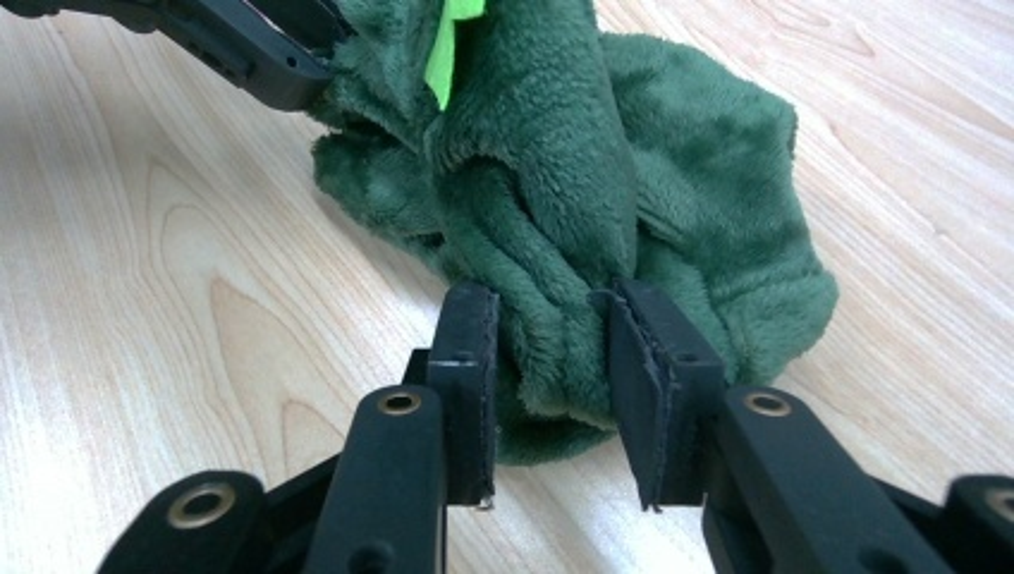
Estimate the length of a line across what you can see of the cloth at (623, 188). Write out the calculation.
Physical span ≈ 12.0 cm
Edge pixels: (396, 243), (789, 149)
Span in the image = √((789 - 396)² + (243 - 149)²) = 404 px
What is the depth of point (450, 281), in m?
0.165
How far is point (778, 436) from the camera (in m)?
0.064
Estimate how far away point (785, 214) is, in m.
0.133
